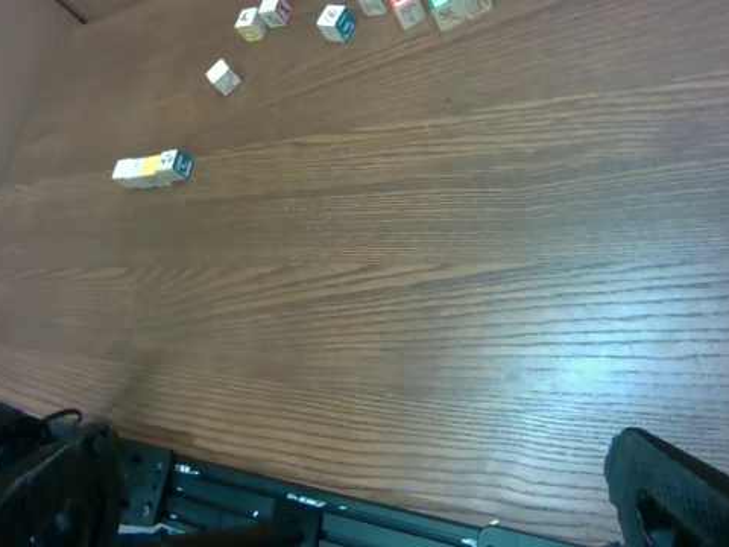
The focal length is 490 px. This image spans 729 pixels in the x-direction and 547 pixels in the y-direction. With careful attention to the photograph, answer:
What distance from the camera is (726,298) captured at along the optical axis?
331mm

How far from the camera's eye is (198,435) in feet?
1.66

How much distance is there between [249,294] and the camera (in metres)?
0.54

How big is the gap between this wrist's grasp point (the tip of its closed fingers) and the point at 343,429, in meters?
0.35

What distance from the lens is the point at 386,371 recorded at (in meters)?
0.43

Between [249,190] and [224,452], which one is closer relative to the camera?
[224,452]

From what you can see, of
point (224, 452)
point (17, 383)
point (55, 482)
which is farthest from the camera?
point (17, 383)

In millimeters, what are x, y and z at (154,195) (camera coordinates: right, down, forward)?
(-293, -109, 690)

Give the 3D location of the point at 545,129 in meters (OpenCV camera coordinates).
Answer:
(0.164, -0.130, 0.440)

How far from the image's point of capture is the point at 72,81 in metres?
0.95

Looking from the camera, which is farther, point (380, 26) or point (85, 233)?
point (85, 233)

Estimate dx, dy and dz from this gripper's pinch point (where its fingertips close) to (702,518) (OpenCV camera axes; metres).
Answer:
(0.049, 0.003, -0.023)

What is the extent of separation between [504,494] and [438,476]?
5.2 cm

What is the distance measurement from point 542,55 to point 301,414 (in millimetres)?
412

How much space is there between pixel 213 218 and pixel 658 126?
0.48 metres

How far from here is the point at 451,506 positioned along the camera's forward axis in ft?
1.09

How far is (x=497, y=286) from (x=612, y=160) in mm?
141

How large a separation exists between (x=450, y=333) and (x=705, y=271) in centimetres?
19.3

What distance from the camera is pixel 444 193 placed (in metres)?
0.47

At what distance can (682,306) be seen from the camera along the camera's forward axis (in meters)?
0.34

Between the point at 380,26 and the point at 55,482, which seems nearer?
the point at 55,482

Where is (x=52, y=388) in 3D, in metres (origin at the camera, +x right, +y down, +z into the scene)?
(-0.409, 0.150, 0.650)

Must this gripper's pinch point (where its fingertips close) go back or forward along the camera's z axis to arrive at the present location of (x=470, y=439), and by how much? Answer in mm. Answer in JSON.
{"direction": "forward", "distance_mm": 286}

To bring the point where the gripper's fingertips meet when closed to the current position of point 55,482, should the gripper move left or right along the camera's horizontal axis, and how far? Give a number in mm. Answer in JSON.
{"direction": "left", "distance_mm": 47}

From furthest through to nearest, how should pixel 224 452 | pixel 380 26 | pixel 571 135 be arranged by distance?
pixel 380 26, pixel 224 452, pixel 571 135

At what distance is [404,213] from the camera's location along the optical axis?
1.579 feet

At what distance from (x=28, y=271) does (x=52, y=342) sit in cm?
17.0
